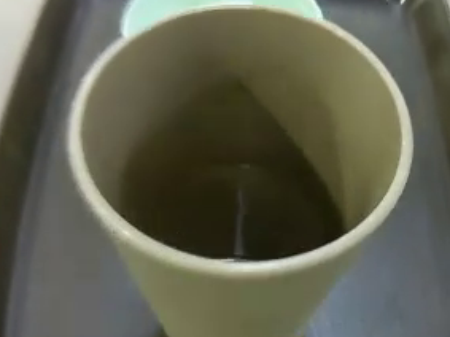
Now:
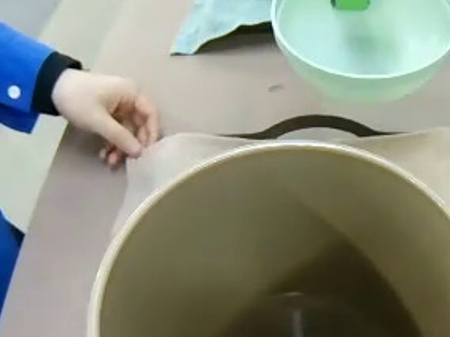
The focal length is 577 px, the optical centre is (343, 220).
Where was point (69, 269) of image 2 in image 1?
out of view
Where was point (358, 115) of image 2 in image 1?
out of view
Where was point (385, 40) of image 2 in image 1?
out of view
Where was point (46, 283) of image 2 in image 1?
out of view
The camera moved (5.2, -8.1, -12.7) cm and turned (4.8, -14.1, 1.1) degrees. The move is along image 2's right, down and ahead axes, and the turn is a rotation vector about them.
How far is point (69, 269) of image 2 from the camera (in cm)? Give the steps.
Match in image 1: out of view, so can't triangulate
Depth ≈ 49.6 cm
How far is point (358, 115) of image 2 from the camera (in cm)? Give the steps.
Match in image 1: out of view, so can't triangulate
Depth ≈ 58.7 cm
